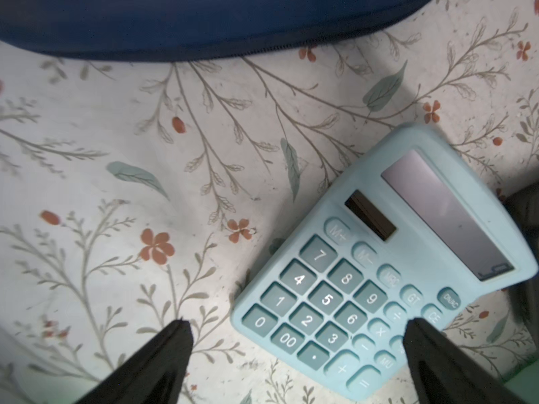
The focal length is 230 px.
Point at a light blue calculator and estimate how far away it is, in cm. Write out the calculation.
Location: (408, 241)
Opposite edges: (277, 357), (484, 185)
Apparent span = sqrt((484 - 277)**2 + (357 - 185)**2) = 269 px
Actual span ~ 14.2 cm
Depth = focal length * actual span / apparent span = 230 * 14.2 / 269 = 12.1 cm
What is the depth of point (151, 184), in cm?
12.2
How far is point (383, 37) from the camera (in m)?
0.132
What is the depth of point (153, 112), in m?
0.116
